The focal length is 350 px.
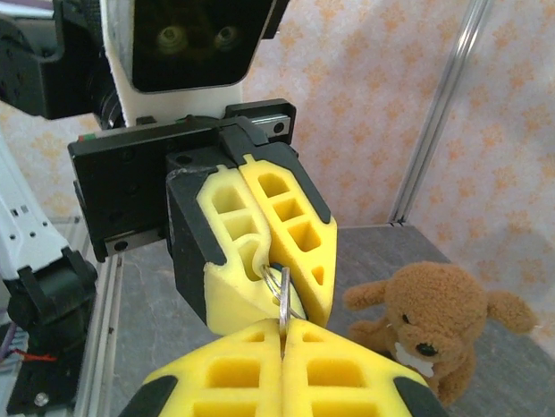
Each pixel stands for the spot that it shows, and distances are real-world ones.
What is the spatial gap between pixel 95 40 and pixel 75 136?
0.520m

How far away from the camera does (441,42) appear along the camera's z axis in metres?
0.750

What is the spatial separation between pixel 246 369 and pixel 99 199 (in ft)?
0.303

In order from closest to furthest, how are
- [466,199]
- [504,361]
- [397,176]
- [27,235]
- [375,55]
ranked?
1. [27,235]
2. [504,361]
3. [375,55]
4. [466,199]
5. [397,176]

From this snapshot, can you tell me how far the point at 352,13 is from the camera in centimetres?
66.8

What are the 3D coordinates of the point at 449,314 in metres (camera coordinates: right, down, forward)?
(0.193, 0.119, 0.387)

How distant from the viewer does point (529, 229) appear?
0.647m

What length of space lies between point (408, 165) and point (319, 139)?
0.276 metres

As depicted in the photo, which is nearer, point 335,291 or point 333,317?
point 333,317

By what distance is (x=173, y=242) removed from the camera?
13.4cm

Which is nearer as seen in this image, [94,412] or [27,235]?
[27,235]

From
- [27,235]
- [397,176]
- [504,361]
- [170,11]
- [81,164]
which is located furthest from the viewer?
[397,176]

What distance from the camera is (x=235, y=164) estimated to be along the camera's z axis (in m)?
0.133

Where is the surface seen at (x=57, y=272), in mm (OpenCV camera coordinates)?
(-259, 75, 414)

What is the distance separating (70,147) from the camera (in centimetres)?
12.0

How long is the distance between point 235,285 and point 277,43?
0.648 metres

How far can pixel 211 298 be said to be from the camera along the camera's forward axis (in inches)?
4.56

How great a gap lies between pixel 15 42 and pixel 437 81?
813 millimetres

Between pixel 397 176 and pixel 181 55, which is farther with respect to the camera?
pixel 397 176

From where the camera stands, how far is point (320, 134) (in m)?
0.792

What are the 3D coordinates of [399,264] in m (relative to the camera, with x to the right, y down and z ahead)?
(0.270, 0.123, 0.765)

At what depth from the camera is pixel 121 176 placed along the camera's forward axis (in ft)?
0.429

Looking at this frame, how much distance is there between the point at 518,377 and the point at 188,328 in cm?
53.3
